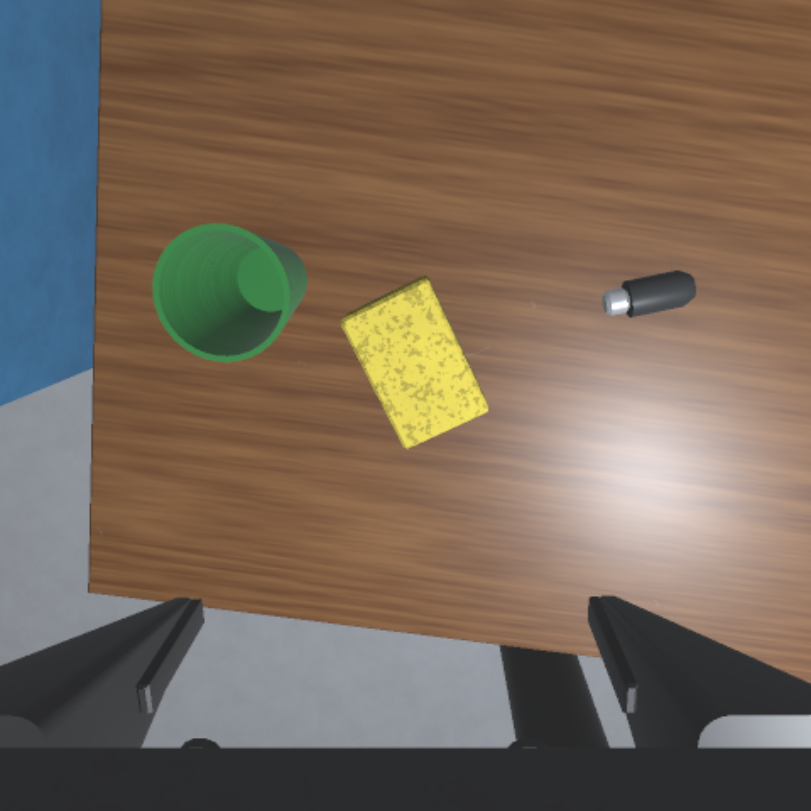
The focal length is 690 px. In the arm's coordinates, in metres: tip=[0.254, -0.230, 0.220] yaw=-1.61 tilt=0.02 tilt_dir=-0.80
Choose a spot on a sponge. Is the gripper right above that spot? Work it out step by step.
Sponge: at (414, 362)
Spot straight below the gripper: (416, 346)
Error right in the picture ≈ -0.002 m
Error up in the picture ≈ -0.009 m
Picture right, in the arm's axes = (cos(yaw), sin(yaw)) = (cos(-1.61), sin(-1.61)) = (-0.039, -0.999)
Picture up, in the arm's axes = (-sin(yaw), cos(yaw)) = (0.999, -0.039)
Move = error right × picture right + error up × picture up = -0.002 × (-0.039, -0.999) + (-0.009) × (0.999, -0.039) = (-0.009, 0.002) m
New position = tip + move = (0.254, -0.230) + (-0.009, 0.002) = (0.245, -0.228) m
Distance to move = √((-0.009)² + 0.002²) = 0.009 m
Lined up (within 0.02 m)? 0.009 < 0.02, so yes
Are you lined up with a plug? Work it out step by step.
Plug: at (651, 294)
Spot straight below the gripper: (416, 346)
Error right in the picture ≈ 0.139 m
Error up in the picture ≈ 0.026 m
Picture right, in the arm's axes = (cos(yaw), sin(yaw)) = (cos(-1.61), sin(-1.61)) = (-0.039, -0.999)
Picture up, in the arm's axes = (-sin(yaw), cos(yaw)) = (0.999, -0.039)
Move = error right × picture right + error up × picture up = 0.139 × (-0.039, -0.999) + 0.026 × (0.999, -0.039) = (0.021, -0.140) m
New position = tip + move = (0.254, -0.230) + (0.021, -0.140) = (0.275, -0.370) m
Distance to move = √(0.021² + (-0.140)²) = 0.142 m
Lined up (within 0.02 m)? 0.142 ≥ 0.02, so no
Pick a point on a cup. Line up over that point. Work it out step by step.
Cup: at (227, 291)
Spot straight below the gripper: (416, 346)
Error right in the picture ≈ -0.112 m
Error up in the picture ≈ 0.033 m
Picture right, in the arm's axes = (cos(yaw), sin(yaw)) = (cos(-1.61), sin(-1.61)) = (-0.039, -0.999)
Picture up, in the arm's axes = (-sin(yaw), cos(yaw)) = (0.999, -0.039)
Move = error right × picture right + error up × picture up = -0.112 × (-0.039, -0.999) + 0.033 × (0.999, -0.039) = (0.037, 0.111) m
New position = tip + move = (0.254, -0.230) + (0.037, 0.111) = (0.291, -0.119) m
Distance to move = √(0.037² + 0.111²) = 0.117 m
Lined up already (within 0.02 m)? 0.117 ≥ 0.02, so no
